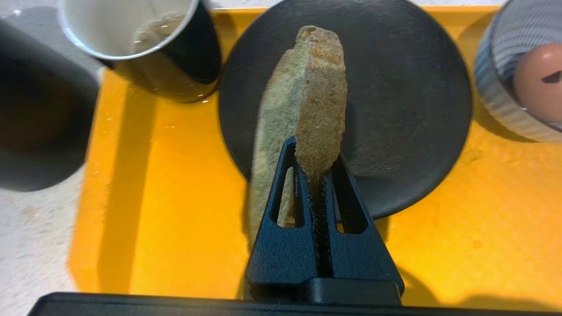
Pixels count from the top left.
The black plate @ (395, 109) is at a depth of 9.1 in.
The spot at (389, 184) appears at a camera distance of 8.6 in.
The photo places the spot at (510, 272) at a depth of 8.4 in.
